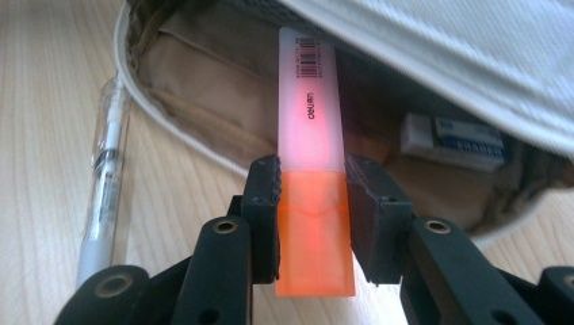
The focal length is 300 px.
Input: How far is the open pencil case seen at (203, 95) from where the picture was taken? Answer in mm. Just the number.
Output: 155
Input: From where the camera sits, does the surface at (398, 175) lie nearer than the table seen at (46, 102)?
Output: yes
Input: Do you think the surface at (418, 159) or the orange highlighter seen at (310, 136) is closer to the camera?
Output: orange highlighter seen at (310, 136)
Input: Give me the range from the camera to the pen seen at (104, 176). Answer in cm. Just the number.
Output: 14.3
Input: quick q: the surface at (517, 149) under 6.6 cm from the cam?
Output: no
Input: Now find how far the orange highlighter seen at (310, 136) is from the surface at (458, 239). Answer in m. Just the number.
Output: 0.048
